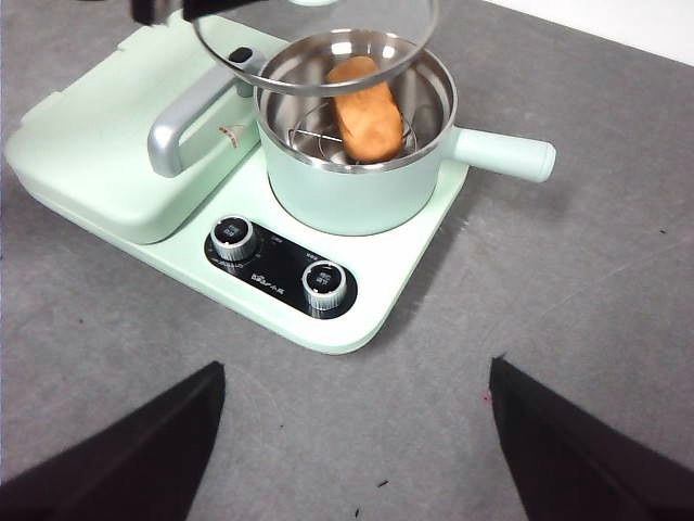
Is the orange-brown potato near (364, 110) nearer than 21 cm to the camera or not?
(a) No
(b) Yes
(a)

